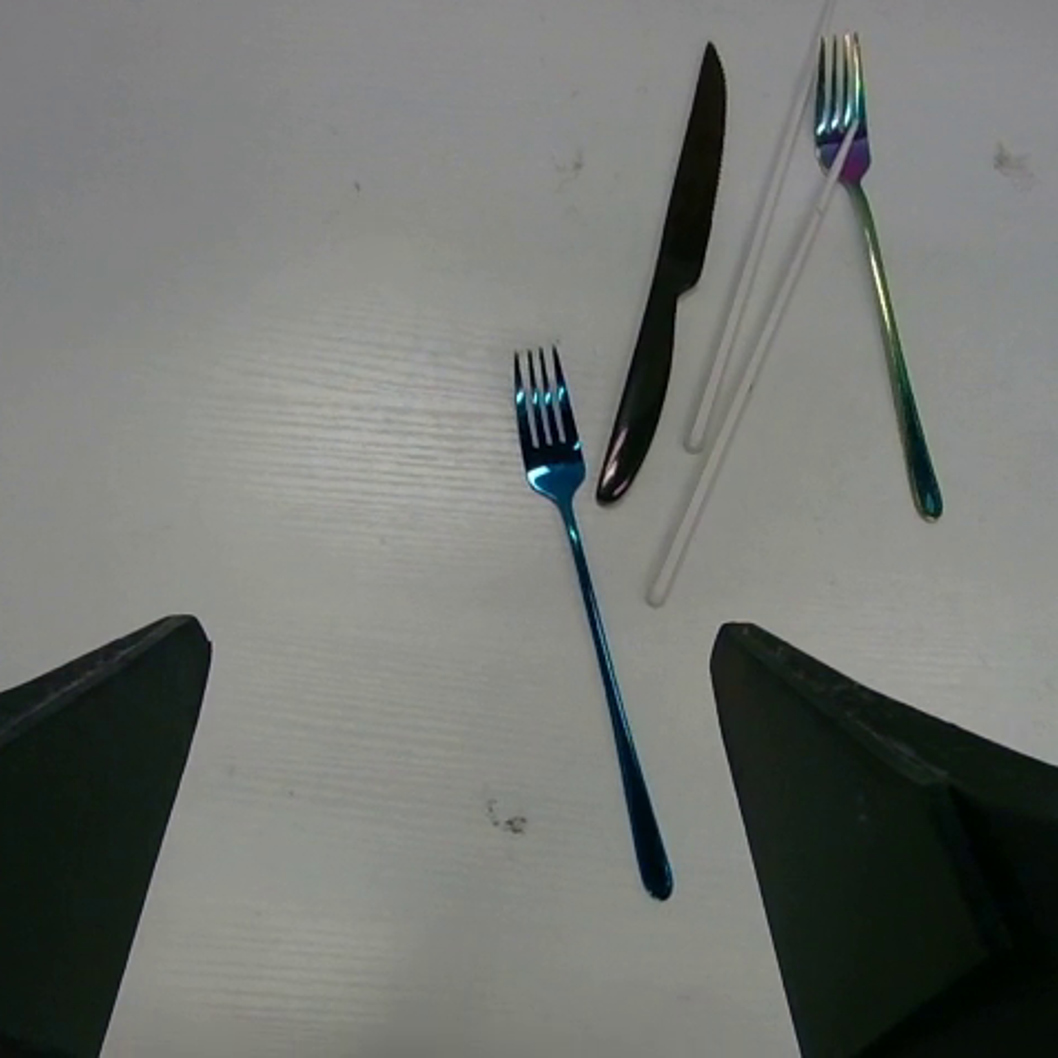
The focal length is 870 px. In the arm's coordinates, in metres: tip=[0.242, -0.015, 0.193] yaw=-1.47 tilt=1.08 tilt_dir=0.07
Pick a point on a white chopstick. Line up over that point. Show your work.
White chopstick: at (659, 591)
Going straight down, the gripper lands at: (455, 679)
Offset right in the image ~ 0.079 m
Offset up in the image ~ 0.034 m
Image right, in the arm's axes = (cos(yaw), sin(yaw)) = (cos(-1.47), sin(-1.47)) = (0.101, -0.995)
Image up, in the arm's axes = (-sin(yaw), cos(yaw)) = (0.995, 0.101)
Move = offset right * image right + offset up * image up = 0.079 * (0.101, -0.995) + 0.034 * (0.995, 0.101) = (0.042, -0.075) m
Goal = tip + move = (0.242, -0.015) + (0.042, -0.075) = (0.284, -0.090) m
Distance to move = sqrt(0.042**2 + (-0.075)**2) = 0.086 m
Lined up before moving (within 0.02 m)? 0.086 >= 0.02, so no
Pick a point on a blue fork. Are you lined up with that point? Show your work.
Blue fork: at (551, 442)
Going straight down, the gripper lands at: (455, 679)
Offset right in the image ~ 0.037 m
Offset up in the image ~ 0.093 m
Image right, in the arm's axes = (cos(yaw), sin(yaw)) = (cos(-1.47), sin(-1.47)) = (0.101, -0.995)
Image up, in the arm's axes = (-sin(yaw), cos(yaw)) = (0.995, 0.101)
Move = offset right * image right + offset up * image up = 0.037 * (0.101, -0.995) + 0.093 * (0.995, 0.101) = (0.096, -0.027) m
Goal = tip + move = (0.242, -0.015) + (0.096, -0.027) = (0.338, -0.042) m
Distance to move = sqrt(0.096**2 + (-0.027)**2) = 0.100 m
Lined up (within 0.02 m)? 0.100 >= 0.02, so no
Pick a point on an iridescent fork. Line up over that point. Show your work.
Iridescent fork: at (841, 114)
Going straight down, the gripper lands at: (455, 679)
Offset right in the image ~ 0.166 m
Offset up in the image ~ 0.243 m
Image right, in the arm's axes = (cos(yaw), sin(yaw)) = (cos(-1.47), sin(-1.47)) = (0.101, -0.995)
Image up, in the arm's axes = (-sin(yaw), cos(yaw)) = (0.995, 0.101)
Move = offset right * image right + offset up * image up = 0.166 * (0.101, -0.995) + 0.243 * (0.995, 0.101) = (0.259, -0.141) m
Goal = tip + move = (0.242, -0.015) + (0.259, -0.141) = (0.501, -0.156) m
Distance to move = sqrt(0.259**2 + (-0.141)**2) = 0.295 m
Lined up before moving (within 0.02 m)? 0.295 >= 0.02, so no
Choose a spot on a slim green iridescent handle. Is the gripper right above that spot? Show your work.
Slim green iridescent handle: at (910, 426)
Going straight down, the gripper lands at: (455, 679)
Offset right in the image ~ 0.186 m
Offset up in the image ~ 0.103 m
Image right, in the arm's axes = (cos(yaw), sin(yaw)) = (cos(-1.47), sin(-1.47)) = (0.101, -0.995)
Image up, in the arm's axes = (-sin(yaw), cos(yaw)) = (0.995, 0.101)
Move = offset right * image right + offset up * image up = 0.186 * (0.101, -0.995) + 0.103 * (0.995, 0.101) = (0.121, -0.175) m
Goal = tip + move = (0.242, -0.015) + (0.121, -0.175) = (0.363, -0.190) m
Distance to move = sqrt(0.121**2 + (-0.175)**2) = 0.213 m
Lined up (within 0.02 m)? 0.213 >= 0.02, so no
